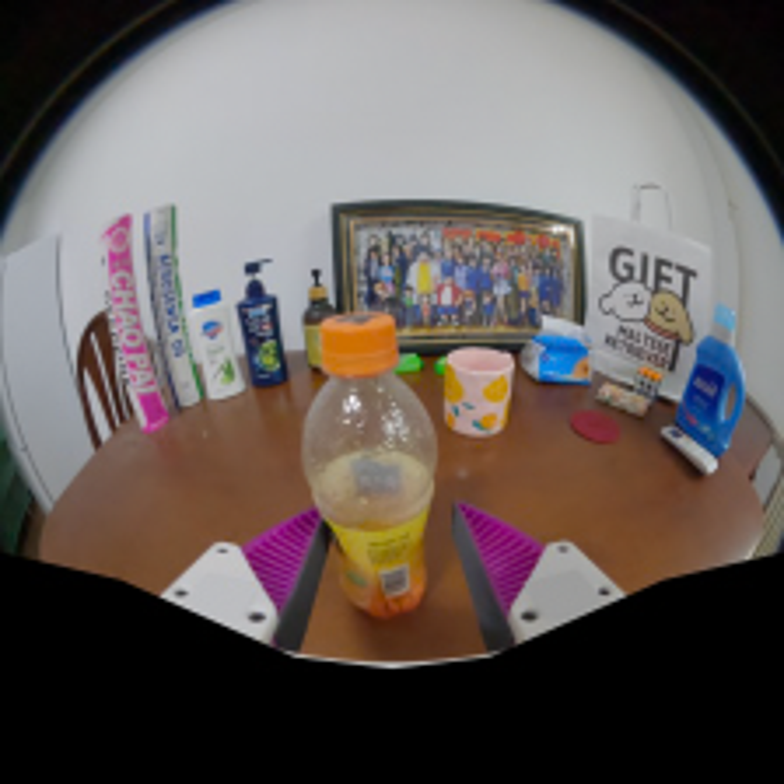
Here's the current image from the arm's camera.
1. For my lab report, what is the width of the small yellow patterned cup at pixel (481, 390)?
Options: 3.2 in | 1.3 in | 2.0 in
3.2 in
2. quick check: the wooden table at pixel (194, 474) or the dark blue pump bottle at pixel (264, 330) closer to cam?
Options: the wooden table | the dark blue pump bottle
the wooden table
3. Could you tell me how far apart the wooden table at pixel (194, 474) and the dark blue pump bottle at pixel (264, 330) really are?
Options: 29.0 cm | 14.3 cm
29.0 cm
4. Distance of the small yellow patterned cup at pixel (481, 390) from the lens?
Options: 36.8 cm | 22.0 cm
36.8 cm
